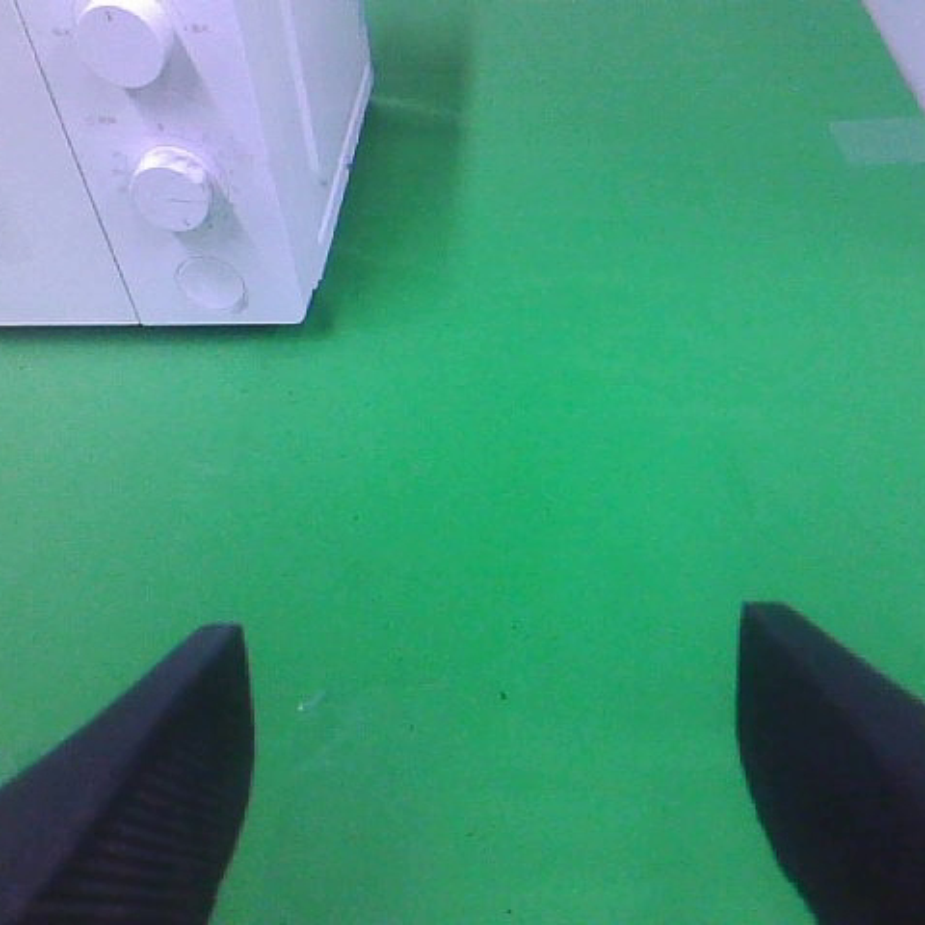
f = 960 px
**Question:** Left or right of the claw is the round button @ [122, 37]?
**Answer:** Left.

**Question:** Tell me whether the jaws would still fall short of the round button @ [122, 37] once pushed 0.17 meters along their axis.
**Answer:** Yes

